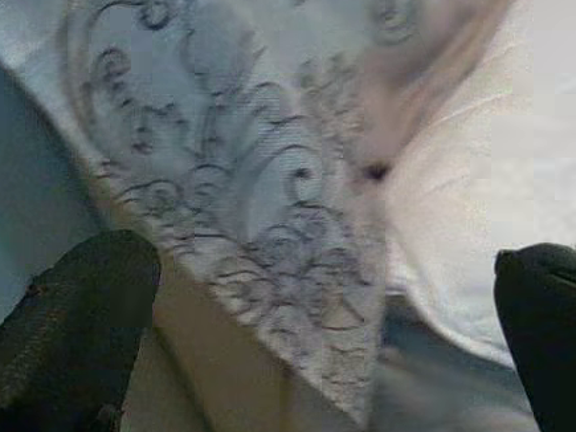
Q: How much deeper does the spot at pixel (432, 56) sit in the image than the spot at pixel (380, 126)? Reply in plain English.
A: 78 millimeters farther.
